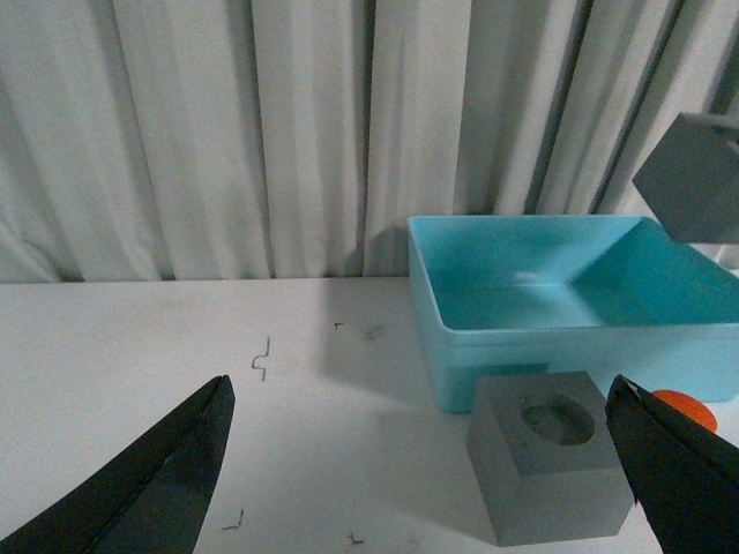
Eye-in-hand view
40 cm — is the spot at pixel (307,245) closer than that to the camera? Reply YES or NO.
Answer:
NO.
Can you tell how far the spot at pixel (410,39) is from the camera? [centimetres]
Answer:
45.8 cm.
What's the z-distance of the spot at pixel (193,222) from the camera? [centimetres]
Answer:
57.4 cm.
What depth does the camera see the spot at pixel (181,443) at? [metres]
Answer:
0.077 m.
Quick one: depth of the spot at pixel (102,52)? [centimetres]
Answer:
46.1 cm.
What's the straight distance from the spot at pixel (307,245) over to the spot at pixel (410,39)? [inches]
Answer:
10.8 in.
